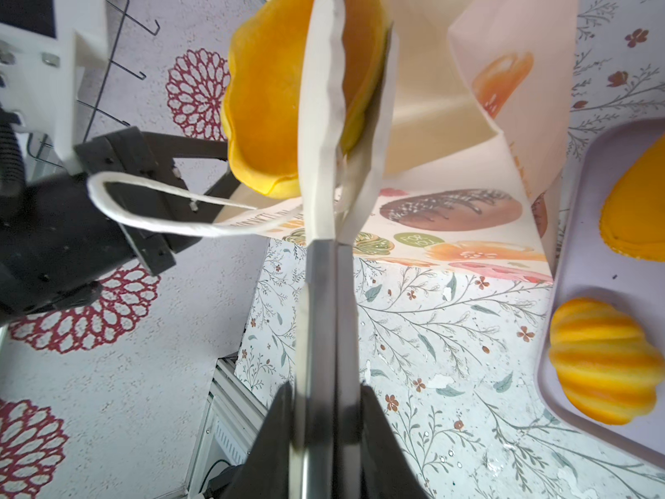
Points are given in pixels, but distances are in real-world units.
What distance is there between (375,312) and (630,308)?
256mm

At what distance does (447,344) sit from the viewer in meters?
0.342

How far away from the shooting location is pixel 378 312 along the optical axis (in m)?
0.407

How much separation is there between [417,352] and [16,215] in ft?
1.230

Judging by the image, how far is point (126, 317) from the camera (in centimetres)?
49.6

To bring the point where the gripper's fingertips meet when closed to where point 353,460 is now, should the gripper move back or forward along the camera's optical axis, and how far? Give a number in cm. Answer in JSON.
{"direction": "back", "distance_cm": 2.7}

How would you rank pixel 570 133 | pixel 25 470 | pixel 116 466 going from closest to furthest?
pixel 570 133 < pixel 25 470 < pixel 116 466

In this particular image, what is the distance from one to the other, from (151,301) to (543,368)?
59.9cm

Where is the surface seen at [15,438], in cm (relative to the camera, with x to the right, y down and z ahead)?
(-48.0, 26.6, 41.6)

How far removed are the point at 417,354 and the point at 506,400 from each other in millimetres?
100

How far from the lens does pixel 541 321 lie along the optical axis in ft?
0.945

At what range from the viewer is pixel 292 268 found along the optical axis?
53.9cm

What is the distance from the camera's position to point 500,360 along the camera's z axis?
30.6cm

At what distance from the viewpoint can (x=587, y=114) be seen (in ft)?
0.963

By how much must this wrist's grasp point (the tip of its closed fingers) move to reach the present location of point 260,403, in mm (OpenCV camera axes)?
(-133, 222, 433)

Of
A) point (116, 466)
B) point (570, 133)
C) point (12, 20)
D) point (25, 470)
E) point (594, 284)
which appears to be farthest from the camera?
point (116, 466)

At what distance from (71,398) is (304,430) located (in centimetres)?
60.9

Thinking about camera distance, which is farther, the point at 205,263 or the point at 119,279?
the point at 205,263

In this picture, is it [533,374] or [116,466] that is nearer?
[533,374]

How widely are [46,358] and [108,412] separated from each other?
145 mm

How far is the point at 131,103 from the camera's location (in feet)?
1.443

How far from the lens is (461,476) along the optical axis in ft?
1.015

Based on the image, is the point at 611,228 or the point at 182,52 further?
the point at 182,52

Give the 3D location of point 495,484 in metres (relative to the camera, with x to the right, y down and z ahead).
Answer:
(0.164, 0.221, 0.290)

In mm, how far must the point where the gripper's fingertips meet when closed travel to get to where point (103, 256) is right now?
140

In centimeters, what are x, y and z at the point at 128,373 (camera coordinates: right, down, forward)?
(-38.0, 21.5, 51.4)

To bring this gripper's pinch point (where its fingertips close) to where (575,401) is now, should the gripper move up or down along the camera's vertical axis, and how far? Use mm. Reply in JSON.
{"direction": "down", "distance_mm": 73}
